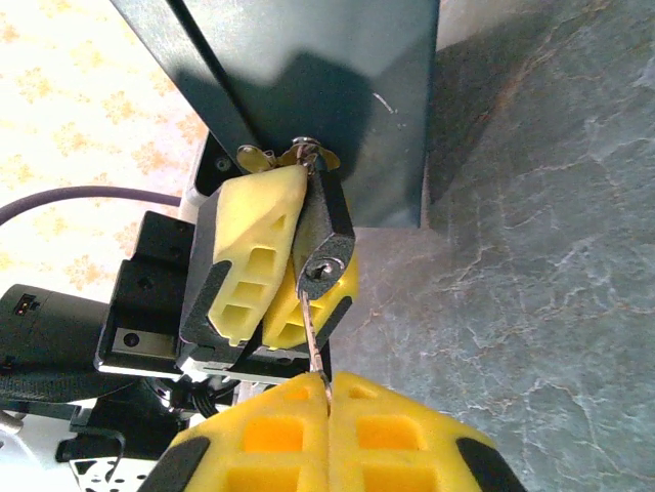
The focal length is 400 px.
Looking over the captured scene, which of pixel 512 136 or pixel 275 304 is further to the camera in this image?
pixel 512 136

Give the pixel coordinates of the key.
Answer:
[311,339]

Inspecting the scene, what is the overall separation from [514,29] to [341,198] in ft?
0.425

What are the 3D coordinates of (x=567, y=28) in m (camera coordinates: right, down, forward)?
(0.091, -0.082, 0.152)

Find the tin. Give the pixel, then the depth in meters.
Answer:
(308, 83), 0.112 meters

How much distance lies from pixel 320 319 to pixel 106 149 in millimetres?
670

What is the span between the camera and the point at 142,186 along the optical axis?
2.260 feet

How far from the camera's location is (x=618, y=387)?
0.112 metres

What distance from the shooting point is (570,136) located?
0.142m

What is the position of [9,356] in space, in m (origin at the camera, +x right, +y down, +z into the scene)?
(-0.147, 0.052, 0.181)

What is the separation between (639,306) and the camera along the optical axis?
11.0 centimetres

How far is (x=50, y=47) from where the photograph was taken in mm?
645

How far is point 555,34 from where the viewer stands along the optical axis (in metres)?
0.157

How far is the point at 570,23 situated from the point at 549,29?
1.1cm

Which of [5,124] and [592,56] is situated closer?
[592,56]

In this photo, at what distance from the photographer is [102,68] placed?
669 mm

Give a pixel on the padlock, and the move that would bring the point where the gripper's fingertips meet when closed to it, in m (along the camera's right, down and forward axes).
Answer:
[325,231], offset (-0.002, -0.038, 0.020)

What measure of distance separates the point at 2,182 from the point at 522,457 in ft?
2.551

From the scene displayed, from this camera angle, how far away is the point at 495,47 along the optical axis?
191 mm

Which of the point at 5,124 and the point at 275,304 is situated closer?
the point at 275,304
